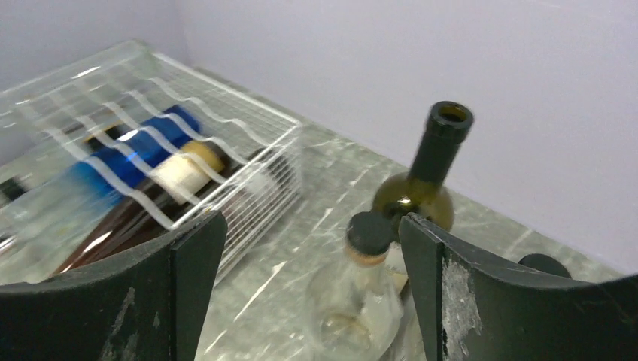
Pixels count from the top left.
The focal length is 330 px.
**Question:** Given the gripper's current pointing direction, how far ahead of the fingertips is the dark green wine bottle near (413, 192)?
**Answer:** 3.2 inches

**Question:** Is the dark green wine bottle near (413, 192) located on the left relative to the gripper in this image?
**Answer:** No

